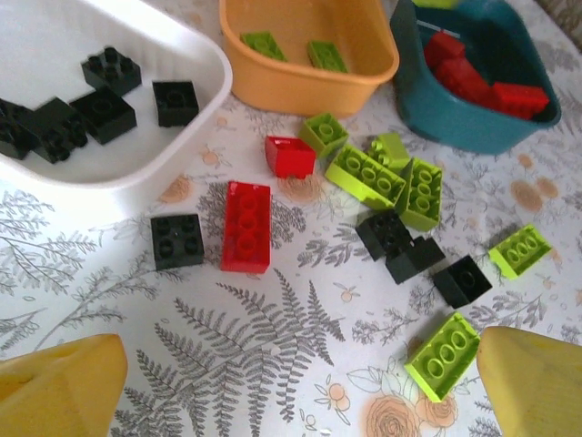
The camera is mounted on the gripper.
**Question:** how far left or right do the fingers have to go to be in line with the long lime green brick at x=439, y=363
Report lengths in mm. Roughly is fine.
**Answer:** Right 101 millimetres

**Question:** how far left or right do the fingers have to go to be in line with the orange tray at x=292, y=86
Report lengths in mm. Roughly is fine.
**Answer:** Left 4 millimetres

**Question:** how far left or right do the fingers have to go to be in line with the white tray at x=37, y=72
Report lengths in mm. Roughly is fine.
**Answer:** Left 210 millimetres

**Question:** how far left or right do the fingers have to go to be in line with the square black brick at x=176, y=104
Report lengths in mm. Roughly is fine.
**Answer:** Left 95 millimetres

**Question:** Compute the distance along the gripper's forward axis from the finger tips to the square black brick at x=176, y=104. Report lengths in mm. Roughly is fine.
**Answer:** ~220 millimetres

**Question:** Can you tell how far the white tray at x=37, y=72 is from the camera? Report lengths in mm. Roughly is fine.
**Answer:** ~283 millimetres

